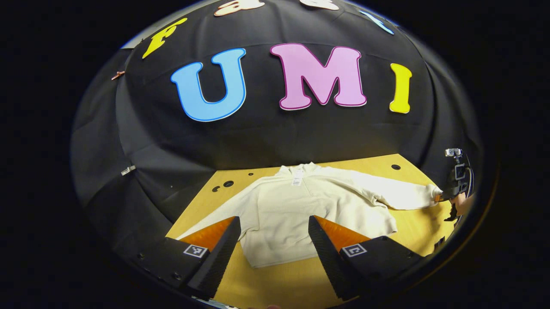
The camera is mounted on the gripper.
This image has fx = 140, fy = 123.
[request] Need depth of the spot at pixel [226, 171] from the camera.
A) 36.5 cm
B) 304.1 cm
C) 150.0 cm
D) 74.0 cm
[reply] D
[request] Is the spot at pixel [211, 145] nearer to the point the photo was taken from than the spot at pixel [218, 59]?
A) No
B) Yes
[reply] A
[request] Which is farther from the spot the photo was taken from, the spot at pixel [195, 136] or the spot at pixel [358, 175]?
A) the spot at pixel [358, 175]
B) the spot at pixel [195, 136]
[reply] B
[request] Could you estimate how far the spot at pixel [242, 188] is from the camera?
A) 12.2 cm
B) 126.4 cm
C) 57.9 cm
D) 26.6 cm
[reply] C
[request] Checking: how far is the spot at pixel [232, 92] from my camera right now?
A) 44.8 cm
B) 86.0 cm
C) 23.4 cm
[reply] A
